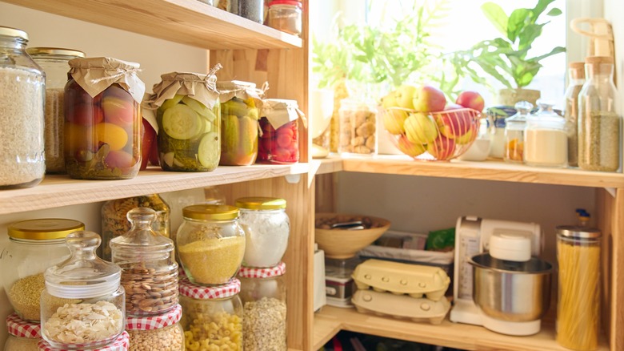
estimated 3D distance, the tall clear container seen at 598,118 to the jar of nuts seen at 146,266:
1.06 m.
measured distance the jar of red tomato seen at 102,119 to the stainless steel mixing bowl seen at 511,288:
1.11 m.
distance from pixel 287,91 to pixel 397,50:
0.69 m.
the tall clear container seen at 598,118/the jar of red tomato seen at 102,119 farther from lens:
The tall clear container.
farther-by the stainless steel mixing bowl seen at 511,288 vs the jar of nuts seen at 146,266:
0.58 m.
